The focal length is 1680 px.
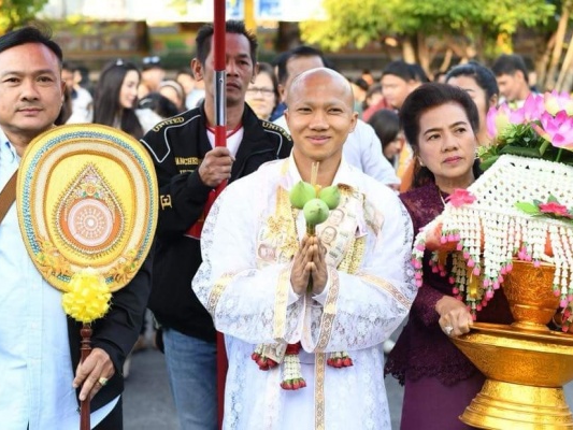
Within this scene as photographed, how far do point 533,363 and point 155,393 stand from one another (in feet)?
21.1

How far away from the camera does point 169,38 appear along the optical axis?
163 feet

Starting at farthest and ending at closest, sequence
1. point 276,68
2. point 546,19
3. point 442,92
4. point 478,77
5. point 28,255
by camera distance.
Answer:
point 546,19
point 276,68
point 478,77
point 442,92
point 28,255

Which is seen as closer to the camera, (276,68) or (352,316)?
(352,316)

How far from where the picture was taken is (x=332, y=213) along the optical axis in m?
5.37

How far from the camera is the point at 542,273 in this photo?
496cm

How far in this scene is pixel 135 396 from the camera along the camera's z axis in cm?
1109

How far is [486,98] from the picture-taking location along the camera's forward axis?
8681 mm

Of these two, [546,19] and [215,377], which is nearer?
[215,377]

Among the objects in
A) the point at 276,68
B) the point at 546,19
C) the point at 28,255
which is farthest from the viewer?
the point at 546,19

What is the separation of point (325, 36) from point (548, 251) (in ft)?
126

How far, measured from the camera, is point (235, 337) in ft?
17.3

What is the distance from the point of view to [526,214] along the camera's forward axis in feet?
16.1

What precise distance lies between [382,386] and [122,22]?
44.0 metres

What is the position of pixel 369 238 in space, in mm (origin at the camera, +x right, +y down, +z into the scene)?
(268, 75, 5442)

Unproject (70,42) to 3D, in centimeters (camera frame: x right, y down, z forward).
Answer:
(-637, -509, 4966)

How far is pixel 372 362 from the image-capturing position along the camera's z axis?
5.45 metres

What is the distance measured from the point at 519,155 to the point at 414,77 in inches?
363

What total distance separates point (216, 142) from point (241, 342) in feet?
3.21

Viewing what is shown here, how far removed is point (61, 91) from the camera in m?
5.35

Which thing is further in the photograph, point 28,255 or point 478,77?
point 478,77

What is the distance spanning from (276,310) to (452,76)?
421 centimetres

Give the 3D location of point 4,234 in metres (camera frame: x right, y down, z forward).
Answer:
(-0.84, 0.06, 5.02)
